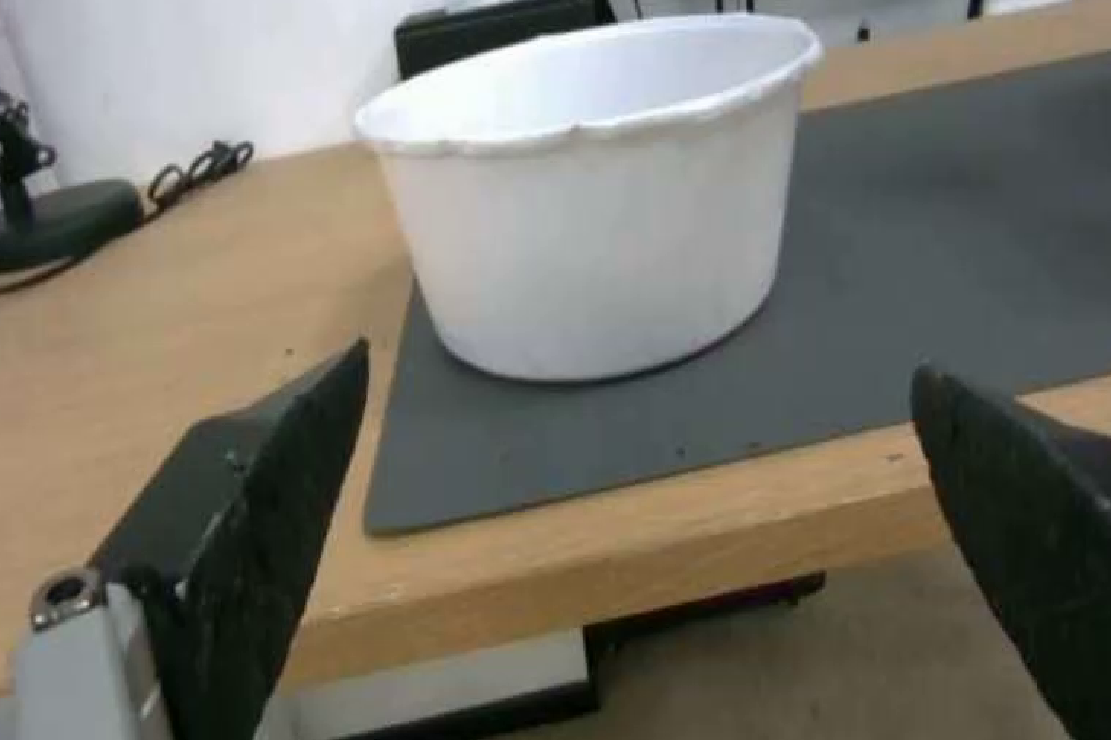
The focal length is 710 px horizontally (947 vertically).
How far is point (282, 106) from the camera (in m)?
0.805
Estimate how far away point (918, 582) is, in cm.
130.3
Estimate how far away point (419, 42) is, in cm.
67.9
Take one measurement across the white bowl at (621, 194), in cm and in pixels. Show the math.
Real span ≈ 17.5 cm
Edges: (411, 254), (791, 147)
Apparent span = √((791 − 411)² + (254 − 147)²) = 395 px
